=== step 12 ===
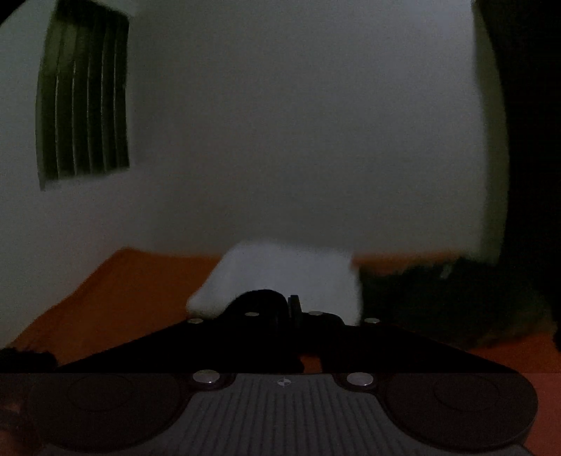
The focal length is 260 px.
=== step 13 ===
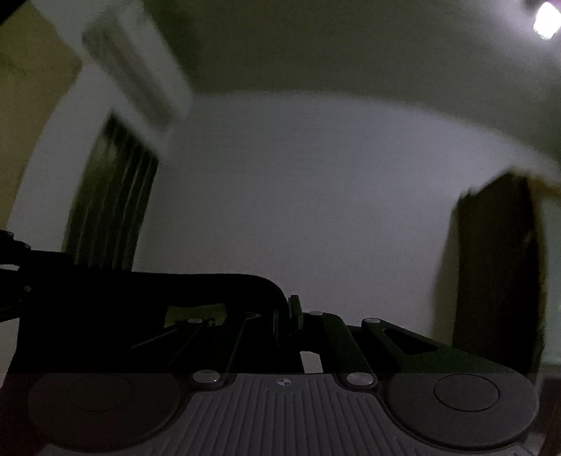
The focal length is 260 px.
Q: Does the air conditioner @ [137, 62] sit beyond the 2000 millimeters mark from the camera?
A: no
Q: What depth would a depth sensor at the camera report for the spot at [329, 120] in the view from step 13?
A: approx. 1307 millimeters
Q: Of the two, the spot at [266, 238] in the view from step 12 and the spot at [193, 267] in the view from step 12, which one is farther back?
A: the spot at [266, 238] in the view from step 12
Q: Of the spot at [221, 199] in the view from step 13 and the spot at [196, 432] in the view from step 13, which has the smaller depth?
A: the spot at [196, 432] in the view from step 13
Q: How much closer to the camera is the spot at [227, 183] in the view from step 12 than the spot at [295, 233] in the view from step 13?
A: 218 millimeters
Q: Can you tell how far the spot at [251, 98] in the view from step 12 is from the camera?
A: approx. 891 millimeters
